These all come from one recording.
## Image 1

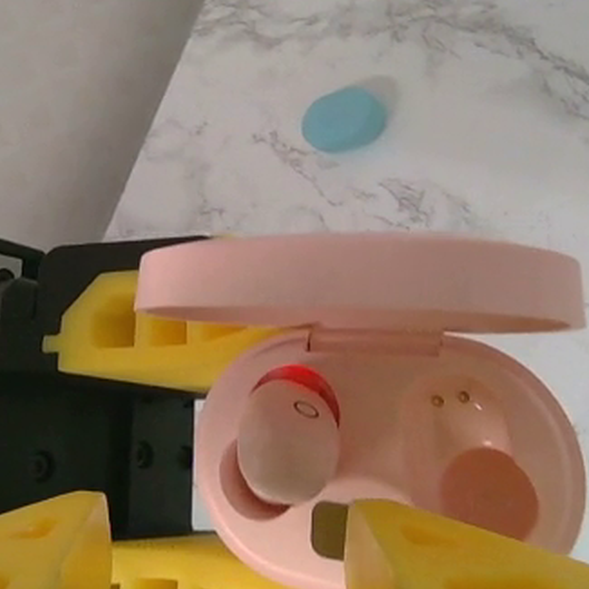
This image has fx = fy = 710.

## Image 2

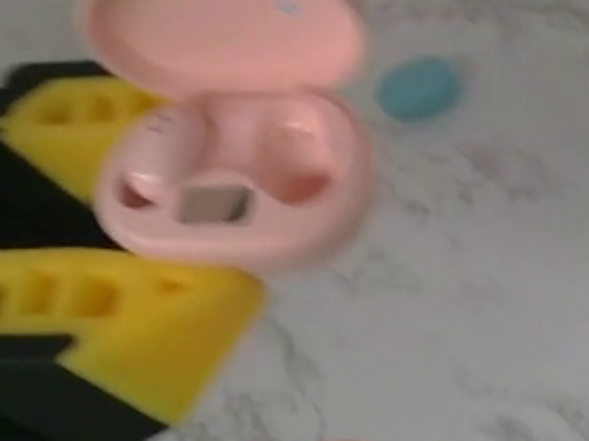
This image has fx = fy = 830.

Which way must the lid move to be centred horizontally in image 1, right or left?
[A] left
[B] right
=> A
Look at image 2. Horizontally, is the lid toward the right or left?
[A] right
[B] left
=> B
